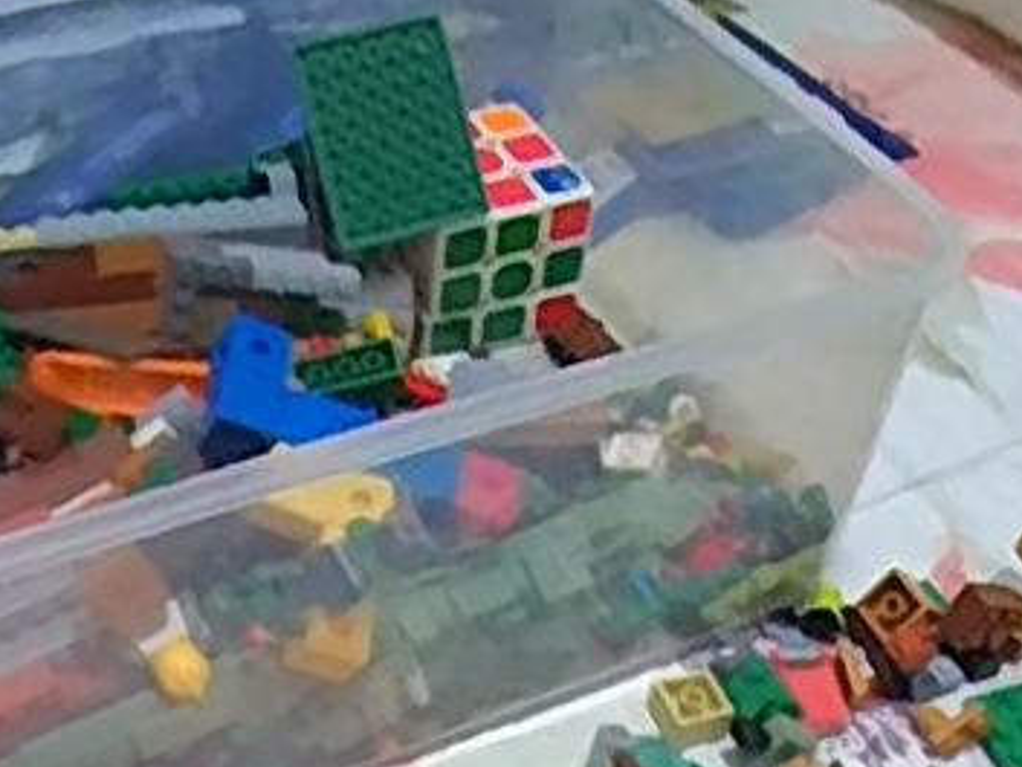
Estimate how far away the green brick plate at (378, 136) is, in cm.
53.2
